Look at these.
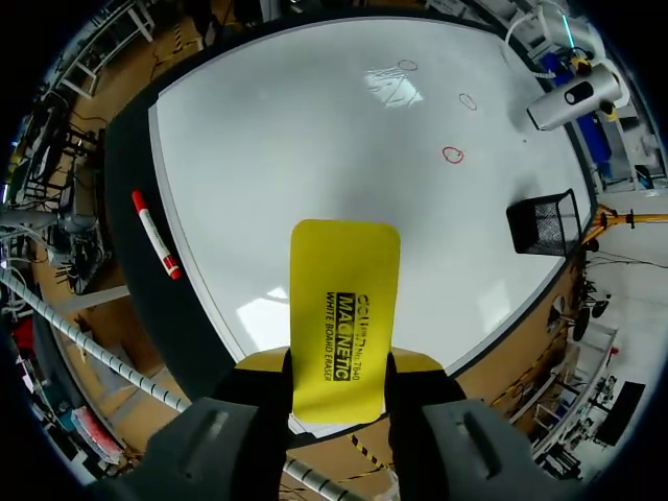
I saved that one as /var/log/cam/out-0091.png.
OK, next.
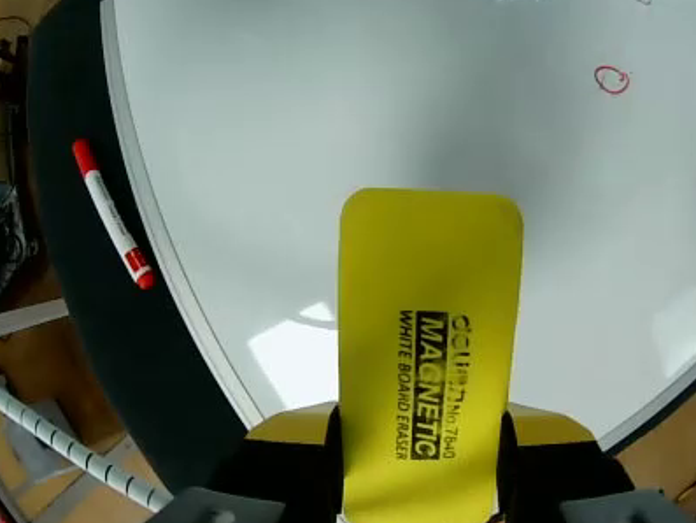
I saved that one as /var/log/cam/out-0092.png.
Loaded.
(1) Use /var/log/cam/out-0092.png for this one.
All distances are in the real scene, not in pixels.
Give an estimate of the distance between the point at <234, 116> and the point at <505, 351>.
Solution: Measured in 3D, the distance from the point at <234, 116> to the point at <505, 351> is 22.2 cm.
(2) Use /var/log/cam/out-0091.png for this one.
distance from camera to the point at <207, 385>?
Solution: Seen from the camera, the point at <207, 385> lies at a depth of 22.2 cm.
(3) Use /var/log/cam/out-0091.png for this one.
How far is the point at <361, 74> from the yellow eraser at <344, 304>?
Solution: Taking depth into account, the point at <361, 74> and the yellow eraser at <344, 304> are 29.5 cm apart.
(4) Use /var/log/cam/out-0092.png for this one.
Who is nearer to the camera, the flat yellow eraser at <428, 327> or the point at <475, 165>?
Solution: Comparing how far the flat yellow eraser at <428, 327> and the point at <475, 165> are from the camera, the nearer is the flat yellow eraser at <428, 327>.
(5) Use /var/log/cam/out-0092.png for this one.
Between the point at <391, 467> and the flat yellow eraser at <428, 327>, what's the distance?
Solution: Straight-line distance, the point at <391, 467> to the flat yellow eraser at <428, 327>: 4.3 cm.
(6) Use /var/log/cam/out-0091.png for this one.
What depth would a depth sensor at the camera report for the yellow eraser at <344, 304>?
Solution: In camera coordinates, the yellow eraser at <344, 304> has a depth of 9.5 cm.
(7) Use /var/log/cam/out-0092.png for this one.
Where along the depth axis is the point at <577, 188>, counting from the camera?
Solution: The distance between the lens and the point at <577, 188> is 21.0 cm.
